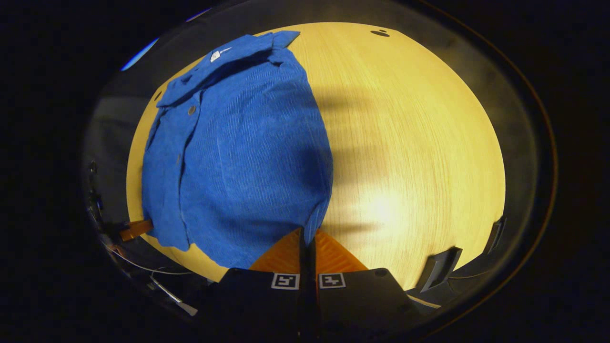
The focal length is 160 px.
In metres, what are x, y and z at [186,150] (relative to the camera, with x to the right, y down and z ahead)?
(-0.180, -0.043, 0.176)

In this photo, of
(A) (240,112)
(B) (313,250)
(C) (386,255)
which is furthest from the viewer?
(A) (240,112)

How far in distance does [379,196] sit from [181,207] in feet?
0.86

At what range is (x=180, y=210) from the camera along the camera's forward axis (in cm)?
16.8

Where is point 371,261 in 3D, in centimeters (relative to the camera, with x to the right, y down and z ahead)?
(7.2, 10.9, 13.4)

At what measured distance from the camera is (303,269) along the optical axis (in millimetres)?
80

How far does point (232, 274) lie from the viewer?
6.1 cm

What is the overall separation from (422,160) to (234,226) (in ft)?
0.75

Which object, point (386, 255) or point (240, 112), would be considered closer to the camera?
point (386, 255)

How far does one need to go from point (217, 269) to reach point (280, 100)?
0.977ft

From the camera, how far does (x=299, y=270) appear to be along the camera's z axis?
0.251 feet

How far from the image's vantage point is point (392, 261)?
5.06 inches

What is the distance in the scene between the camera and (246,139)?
6.20 inches

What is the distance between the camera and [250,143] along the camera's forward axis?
0.511 feet

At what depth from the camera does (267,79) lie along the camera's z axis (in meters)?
0.18

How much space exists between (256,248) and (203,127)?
193 millimetres

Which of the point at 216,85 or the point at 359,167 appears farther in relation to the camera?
the point at 216,85

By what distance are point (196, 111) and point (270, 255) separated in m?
0.27

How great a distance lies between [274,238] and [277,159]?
0.298 ft

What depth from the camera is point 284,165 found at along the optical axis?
147mm

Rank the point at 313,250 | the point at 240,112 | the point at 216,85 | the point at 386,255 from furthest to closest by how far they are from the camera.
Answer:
the point at 216,85
the point at 240,112
the point at 386,255
the point at 313,250

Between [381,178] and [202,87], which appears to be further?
[202,87]

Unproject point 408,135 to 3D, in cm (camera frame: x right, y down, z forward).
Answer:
(11.9, -5.3, 14.4)
